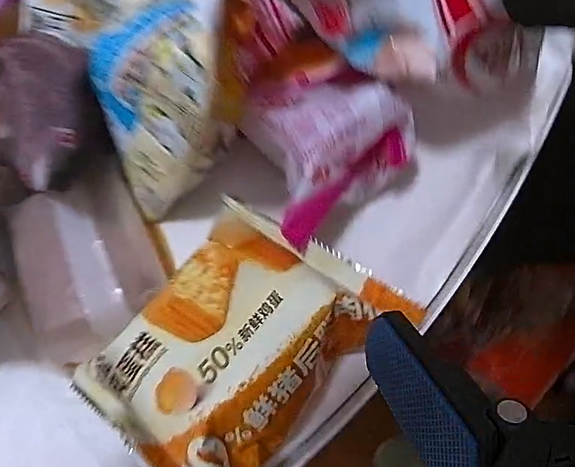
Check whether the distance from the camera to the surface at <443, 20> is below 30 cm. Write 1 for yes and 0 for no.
1
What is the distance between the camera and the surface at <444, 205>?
about 22.0 cm
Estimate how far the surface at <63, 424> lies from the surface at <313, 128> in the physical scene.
about 16.5 cm
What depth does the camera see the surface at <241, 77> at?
about 19.5 cm
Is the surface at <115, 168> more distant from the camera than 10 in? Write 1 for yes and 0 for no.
0
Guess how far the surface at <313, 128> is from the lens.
about 17.5 cm
